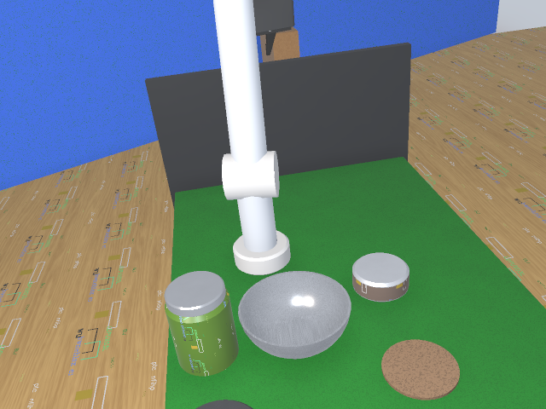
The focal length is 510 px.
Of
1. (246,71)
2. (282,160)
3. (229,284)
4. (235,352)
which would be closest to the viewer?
(235,352)

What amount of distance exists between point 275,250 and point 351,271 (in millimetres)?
128

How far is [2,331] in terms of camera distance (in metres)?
1.873

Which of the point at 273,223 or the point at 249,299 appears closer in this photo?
the point at 249,299

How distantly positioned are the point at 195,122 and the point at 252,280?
15.77 inches

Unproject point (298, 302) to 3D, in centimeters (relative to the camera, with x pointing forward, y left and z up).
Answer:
(75.0, -3.7, -14.4)

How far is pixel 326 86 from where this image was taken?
1073mm

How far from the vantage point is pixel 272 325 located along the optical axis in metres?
0.728

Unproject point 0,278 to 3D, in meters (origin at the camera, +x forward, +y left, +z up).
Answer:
(2.179, 1.164, -0.315)

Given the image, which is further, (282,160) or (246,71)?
(282,160)

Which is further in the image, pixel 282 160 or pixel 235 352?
pixel 282 160

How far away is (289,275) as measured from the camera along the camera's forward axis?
74.9cm

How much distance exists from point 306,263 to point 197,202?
1.092 ft

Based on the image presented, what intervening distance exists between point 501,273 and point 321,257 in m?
0.282

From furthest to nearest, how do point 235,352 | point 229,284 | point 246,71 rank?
point 229,284 > point 246,71 > point 235,352

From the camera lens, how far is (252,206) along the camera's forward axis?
2.614ft

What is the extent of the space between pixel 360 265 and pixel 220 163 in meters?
0.460

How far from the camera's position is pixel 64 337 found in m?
1.811

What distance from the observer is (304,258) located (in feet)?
2.856

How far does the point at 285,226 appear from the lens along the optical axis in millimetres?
968

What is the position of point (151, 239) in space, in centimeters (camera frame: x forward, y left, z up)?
(232.5, 55.4, -16.1)

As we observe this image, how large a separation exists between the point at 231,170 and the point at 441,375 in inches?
15.78

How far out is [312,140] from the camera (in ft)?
3.698
